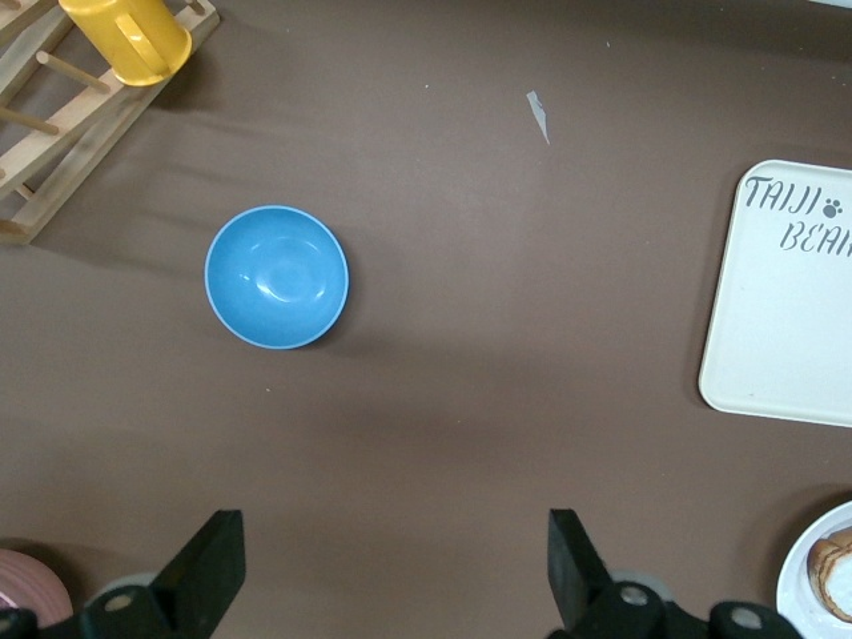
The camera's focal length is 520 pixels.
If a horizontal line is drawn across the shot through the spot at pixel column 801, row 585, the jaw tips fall above it.
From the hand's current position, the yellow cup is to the left.
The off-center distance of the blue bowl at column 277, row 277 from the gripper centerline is 15 centimetres left.
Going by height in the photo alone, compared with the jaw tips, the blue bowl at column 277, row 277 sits higher.
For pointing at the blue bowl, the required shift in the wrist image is up.
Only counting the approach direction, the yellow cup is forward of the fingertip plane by 27 centimetres.
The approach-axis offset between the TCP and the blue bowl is 37 centimetres.
